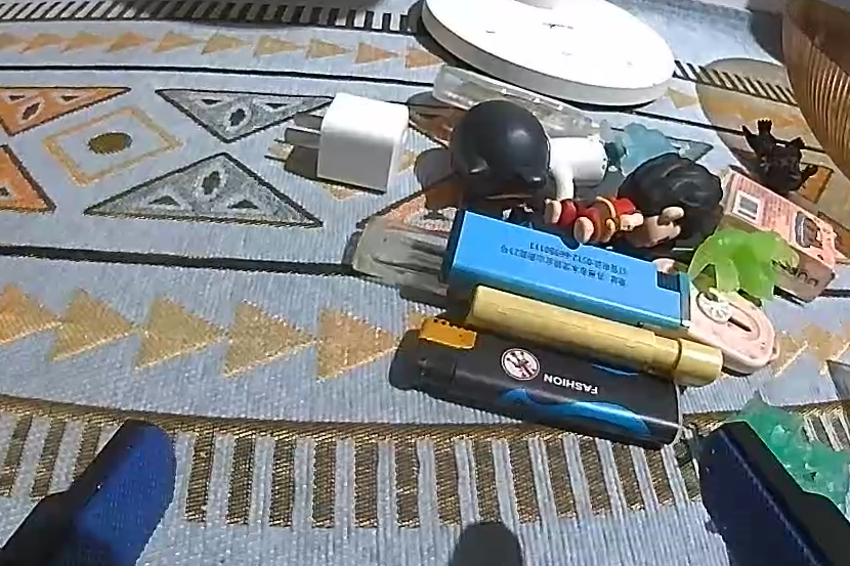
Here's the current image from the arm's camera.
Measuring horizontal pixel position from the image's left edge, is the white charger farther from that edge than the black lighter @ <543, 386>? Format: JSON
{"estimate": "no"}
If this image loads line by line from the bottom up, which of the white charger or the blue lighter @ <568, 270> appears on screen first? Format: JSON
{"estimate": "the blue lighter"}
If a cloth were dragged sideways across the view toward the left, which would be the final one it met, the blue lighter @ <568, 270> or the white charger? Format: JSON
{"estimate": "the white charger"}
